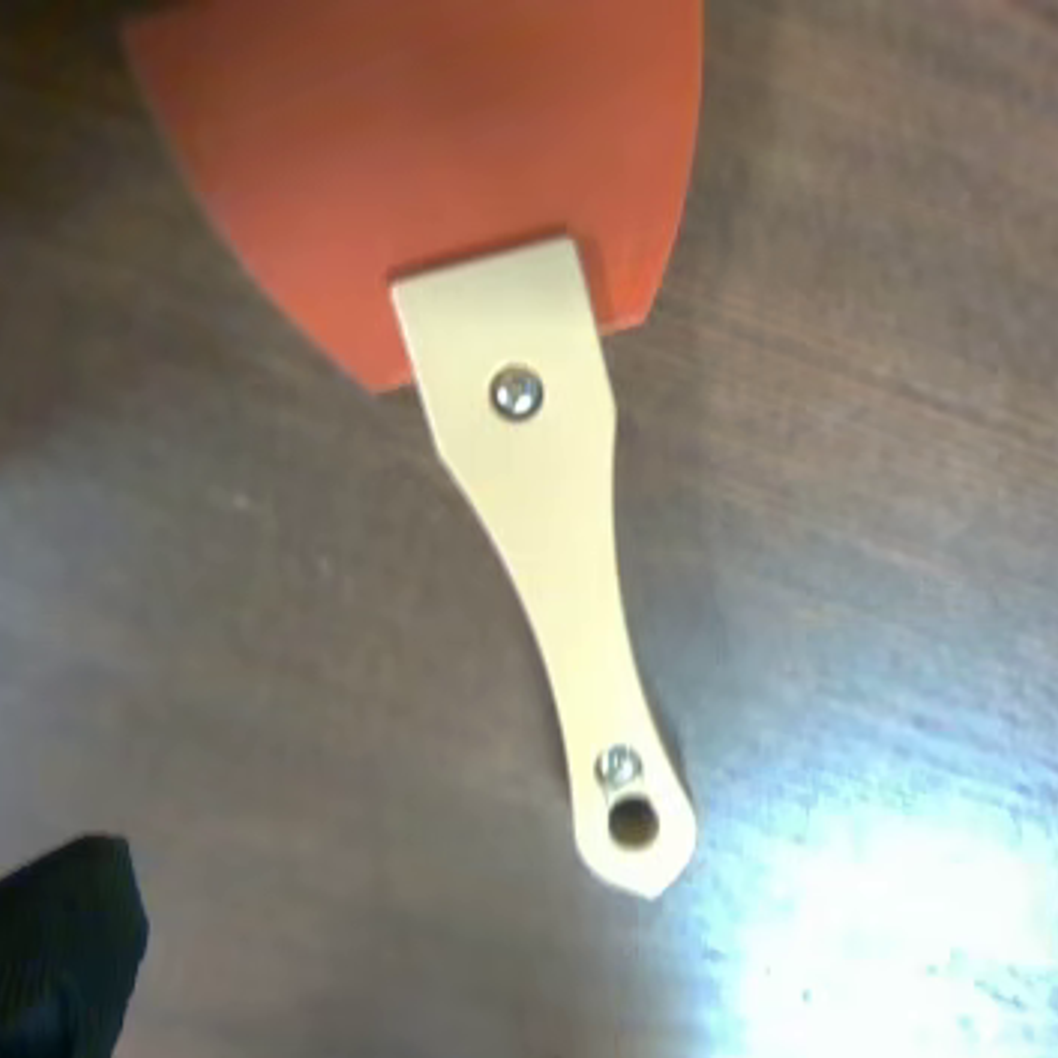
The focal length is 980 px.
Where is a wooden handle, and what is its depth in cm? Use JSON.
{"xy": [499, 313], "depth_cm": 17.2}
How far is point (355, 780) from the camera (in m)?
0.21
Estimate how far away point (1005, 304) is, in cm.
19.1
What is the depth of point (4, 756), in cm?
20.4
